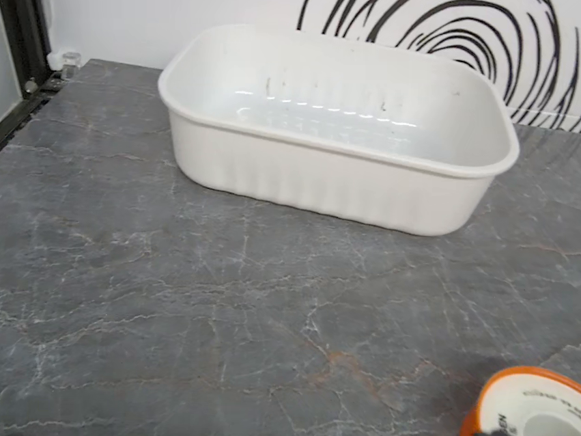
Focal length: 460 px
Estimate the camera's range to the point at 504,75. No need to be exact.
48 cm
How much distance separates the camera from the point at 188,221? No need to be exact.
31 cm
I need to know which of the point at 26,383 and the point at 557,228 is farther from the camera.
the point at 557,228
